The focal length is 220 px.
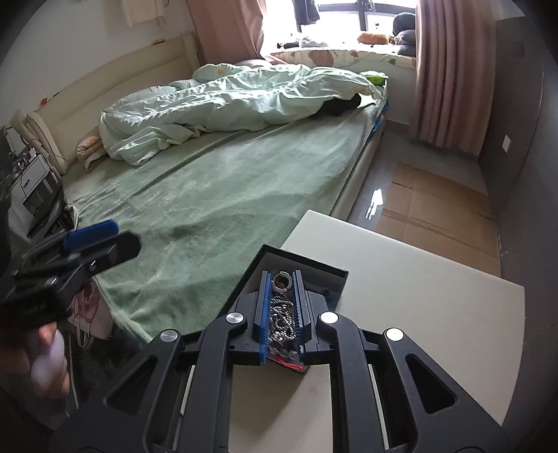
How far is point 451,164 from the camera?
1.102m

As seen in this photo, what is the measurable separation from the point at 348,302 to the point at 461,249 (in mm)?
867

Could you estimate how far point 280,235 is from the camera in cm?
34.3

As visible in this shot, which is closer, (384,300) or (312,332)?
(312,332)

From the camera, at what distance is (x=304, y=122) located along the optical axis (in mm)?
630

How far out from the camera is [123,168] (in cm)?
68.8

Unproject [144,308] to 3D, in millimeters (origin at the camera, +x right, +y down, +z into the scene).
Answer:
(-213, 133, 268)

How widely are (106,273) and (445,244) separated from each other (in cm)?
118.2

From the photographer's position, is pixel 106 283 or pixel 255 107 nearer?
pixel 106 283

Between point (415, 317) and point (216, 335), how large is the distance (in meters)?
0.256

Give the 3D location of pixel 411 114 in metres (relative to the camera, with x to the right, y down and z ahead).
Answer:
(0.959, -0.795, 1.199)

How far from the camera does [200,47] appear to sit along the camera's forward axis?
5.360 ft

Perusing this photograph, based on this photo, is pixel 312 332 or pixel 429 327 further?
pixel 429 327

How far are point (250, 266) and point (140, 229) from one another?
0.314 meters

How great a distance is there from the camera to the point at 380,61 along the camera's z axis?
43.30 inches

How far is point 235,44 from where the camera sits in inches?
55.96

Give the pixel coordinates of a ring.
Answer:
[279, 280]

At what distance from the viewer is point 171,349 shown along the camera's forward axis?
59 mm
